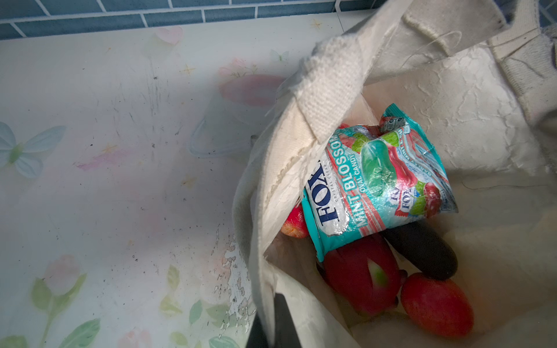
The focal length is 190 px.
If someone blew on the packet at [378, 185] from the side facing away from the middle of the photo, which way would it drift in the image, right or left?
Left.
Does the packet at [378, 185] need a bigger clear spot on the shelf than the red apple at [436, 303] before the robot sets it down?
Yes.
Suppose the packet at [378, 185] gets the label 'smaller item' and the red apple gets 'larger item'. Is that labeling mistaken?
Yes.
